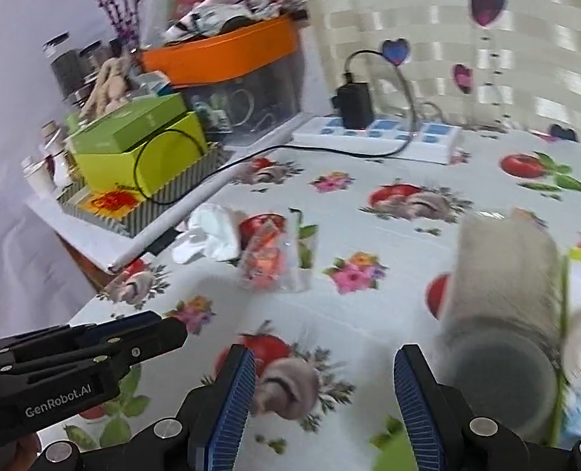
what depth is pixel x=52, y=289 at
Roughly 1.050 metres.
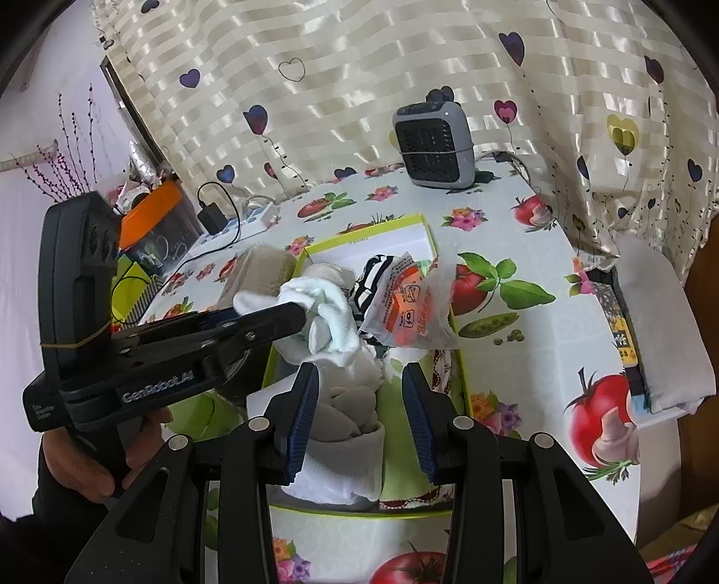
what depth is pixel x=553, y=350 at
Roughly 0.169 metres.
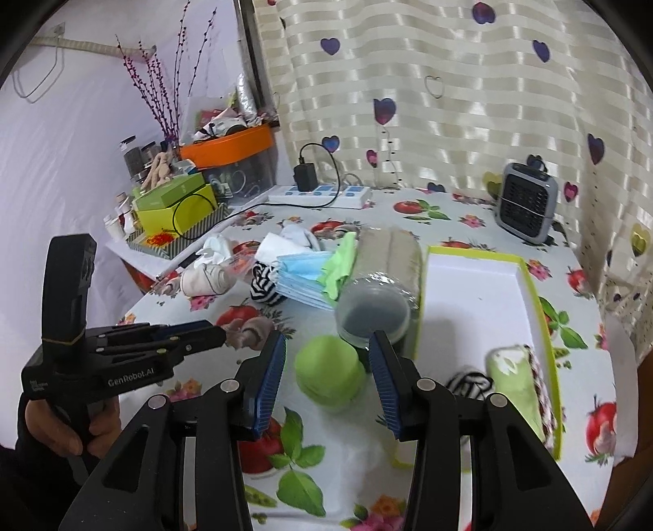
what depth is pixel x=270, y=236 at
Roughly 0.369 metres.
